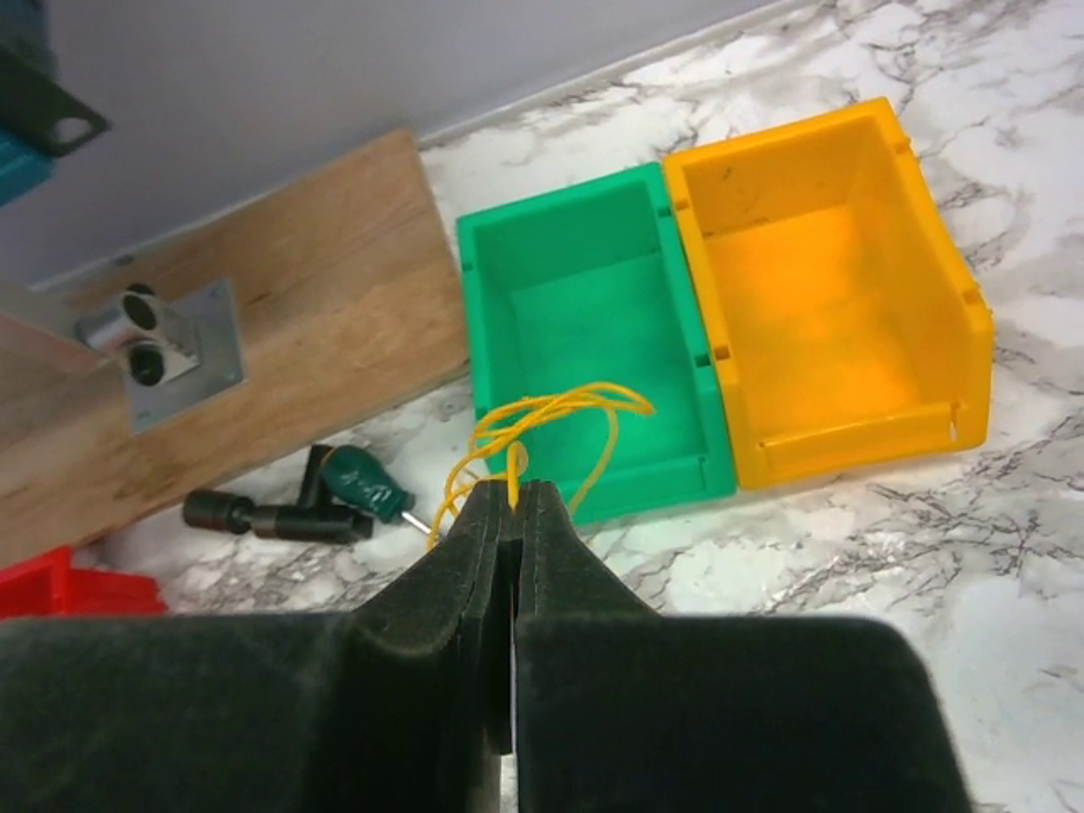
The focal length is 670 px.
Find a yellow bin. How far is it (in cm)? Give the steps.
Location: (849, 322)
Edges: (798, 122), (880, 459)
Size in pixels = √((880 - 798)² + (459 - 122)²) = 347 px
Actual size ≈ 18.1 cm
Depth = focal length × actual size / size in pixels = 670 × 18.1 / 347 = 34.9 cm
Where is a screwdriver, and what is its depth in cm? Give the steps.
Location: (351, 473)
Edges: (362, 509), (392, 479)
Size in pixels = √((392 - 362)² + (509 - 479)²) = 42 px
Actual size ≈ 2.5 cm
Depth = focal length × actual size / size in pixels = 670 × 2.5 / 42 = 39.9 cm
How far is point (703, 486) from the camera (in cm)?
34.3
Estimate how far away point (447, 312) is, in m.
0.447
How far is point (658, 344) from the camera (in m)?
0.409
